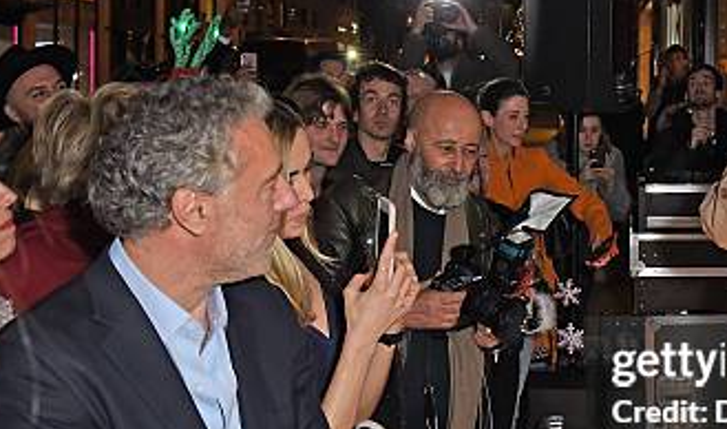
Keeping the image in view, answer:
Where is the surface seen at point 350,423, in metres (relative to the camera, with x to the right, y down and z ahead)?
(-0.03, 0.40, 2.80)

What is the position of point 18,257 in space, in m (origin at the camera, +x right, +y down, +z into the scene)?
(-0.70, 0.09, 3.03)

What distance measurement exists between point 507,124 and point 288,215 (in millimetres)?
3453

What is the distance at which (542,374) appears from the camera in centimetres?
629

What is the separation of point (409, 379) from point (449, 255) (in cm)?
35

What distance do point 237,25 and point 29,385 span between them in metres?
8.89

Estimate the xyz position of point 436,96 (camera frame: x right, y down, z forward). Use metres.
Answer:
(0.20, -0.32, 4.00)

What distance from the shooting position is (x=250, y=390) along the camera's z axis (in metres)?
2.15

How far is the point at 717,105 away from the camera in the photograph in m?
8.65

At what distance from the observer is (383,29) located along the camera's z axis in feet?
36.7

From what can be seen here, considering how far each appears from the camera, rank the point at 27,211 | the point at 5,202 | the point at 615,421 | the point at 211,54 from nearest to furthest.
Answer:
the point at 5,202 → the point at 27,211 → the point at 211,54 → the point at 615,421

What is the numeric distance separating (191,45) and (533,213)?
1.44 meters

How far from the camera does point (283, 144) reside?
112 inches

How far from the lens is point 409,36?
7.84 metres

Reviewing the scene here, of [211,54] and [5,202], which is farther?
[211,54]

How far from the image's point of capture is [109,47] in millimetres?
33726

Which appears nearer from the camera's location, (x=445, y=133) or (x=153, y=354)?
(x=153, y=354)

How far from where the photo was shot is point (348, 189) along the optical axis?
366 centimetres

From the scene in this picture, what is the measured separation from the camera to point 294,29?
60999 mm

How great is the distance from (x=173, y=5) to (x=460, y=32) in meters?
32.9

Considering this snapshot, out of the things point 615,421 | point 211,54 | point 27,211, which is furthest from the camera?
point 615,421

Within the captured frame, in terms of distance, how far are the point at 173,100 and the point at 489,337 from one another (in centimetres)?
183
